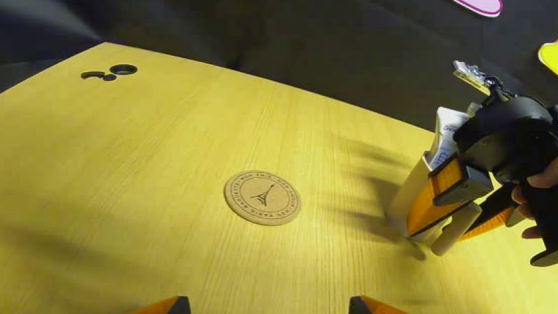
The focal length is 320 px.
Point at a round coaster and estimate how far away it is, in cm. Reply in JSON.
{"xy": [260, 193], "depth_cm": 35.5}
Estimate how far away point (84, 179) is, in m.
0.293
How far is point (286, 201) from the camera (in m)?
0.356
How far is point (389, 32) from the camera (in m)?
0.520
